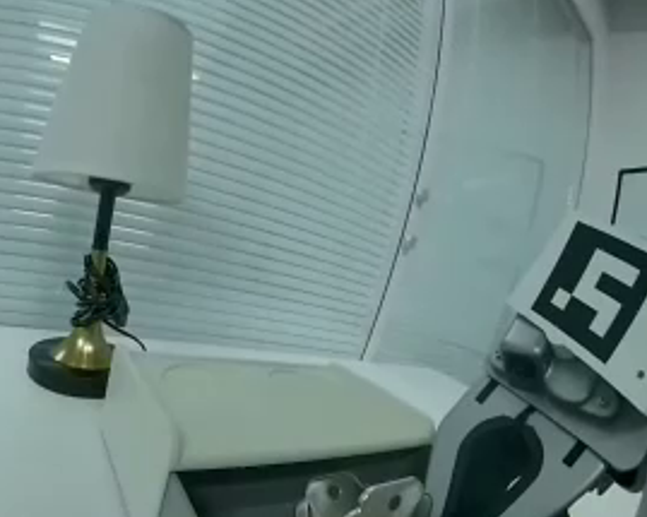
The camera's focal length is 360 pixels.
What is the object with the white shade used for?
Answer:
It is a lamp, normally used to light up a room or desk.
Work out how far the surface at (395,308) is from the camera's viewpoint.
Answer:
0.885 m
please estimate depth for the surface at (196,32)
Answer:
0.545 m
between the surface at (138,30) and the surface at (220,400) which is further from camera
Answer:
the surface at (138,30)
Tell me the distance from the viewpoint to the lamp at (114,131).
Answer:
0.271 m
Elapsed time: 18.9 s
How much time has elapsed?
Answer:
18.9 s
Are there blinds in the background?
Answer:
Yes, horizontal blinds.
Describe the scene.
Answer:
A table lamp with a white shade and a black and brass base stands on a white surface, its cord bundled around the stem. Behind it are horizontal blinds and a glass panel. On the right is a grey mechanical part with a black-and-white square marker, and a pale box-like object sits in the middle foreground.
